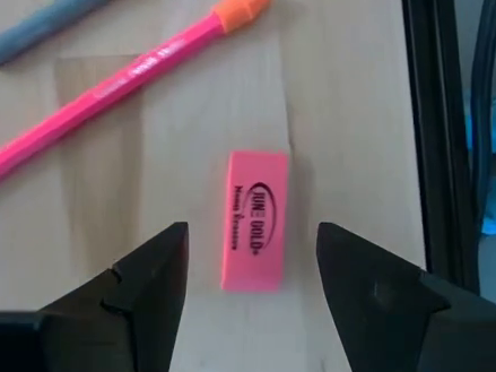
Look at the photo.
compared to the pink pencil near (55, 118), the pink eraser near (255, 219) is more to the right in this shot.
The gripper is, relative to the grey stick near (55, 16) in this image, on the right.
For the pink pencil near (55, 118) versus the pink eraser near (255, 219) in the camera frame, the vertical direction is up.
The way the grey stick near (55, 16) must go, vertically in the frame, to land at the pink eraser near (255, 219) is down.
